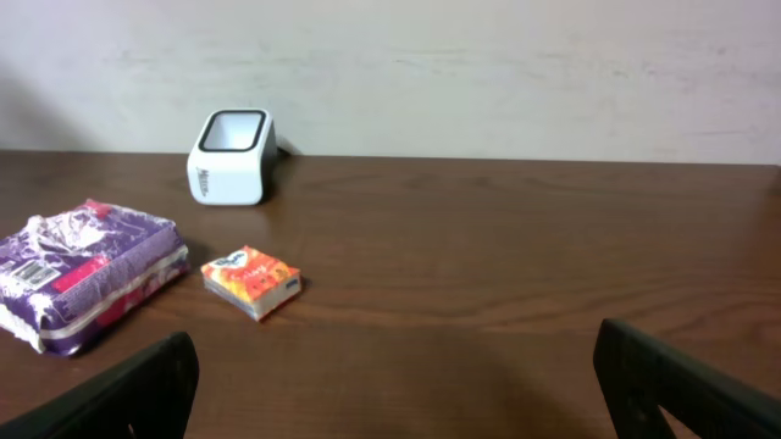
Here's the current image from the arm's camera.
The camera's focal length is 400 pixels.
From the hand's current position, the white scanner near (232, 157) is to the left.
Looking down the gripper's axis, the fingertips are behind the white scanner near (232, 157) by 36.4 centimetres.
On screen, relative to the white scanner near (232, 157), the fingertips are lower.
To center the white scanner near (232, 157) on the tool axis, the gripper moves 17.8 centimetres to the left and 5.3 centimetres down.
